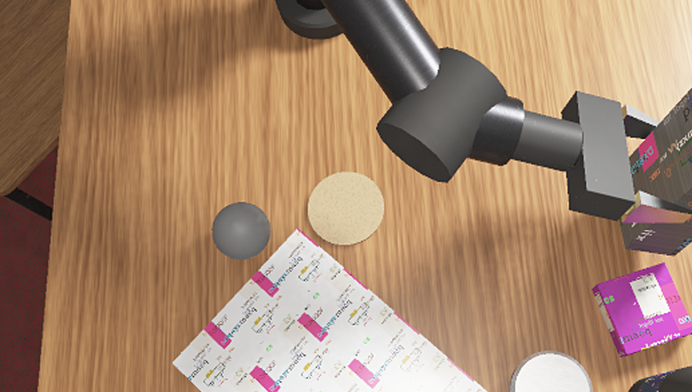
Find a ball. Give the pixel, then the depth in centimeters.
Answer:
(241, 230), 78.9 centimeters

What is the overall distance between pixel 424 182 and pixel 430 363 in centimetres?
21.4

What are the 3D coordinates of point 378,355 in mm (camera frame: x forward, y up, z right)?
(789, -179, 37)

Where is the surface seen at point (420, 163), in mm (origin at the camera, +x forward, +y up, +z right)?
(675, 31, 73)

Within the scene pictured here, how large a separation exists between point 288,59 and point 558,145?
405 millimetres

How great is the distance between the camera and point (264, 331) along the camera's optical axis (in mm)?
814

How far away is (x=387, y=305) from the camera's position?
31.72 inches

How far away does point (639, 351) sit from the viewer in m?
0.728

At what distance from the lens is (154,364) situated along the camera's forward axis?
81.8 centimetres

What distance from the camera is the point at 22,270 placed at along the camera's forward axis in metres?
1.909

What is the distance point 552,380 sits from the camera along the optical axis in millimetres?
724

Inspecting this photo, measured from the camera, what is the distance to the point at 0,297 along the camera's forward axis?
1.892 meters

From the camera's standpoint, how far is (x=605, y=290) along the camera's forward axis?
0.751 metres

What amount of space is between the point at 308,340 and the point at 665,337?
15.37 inches
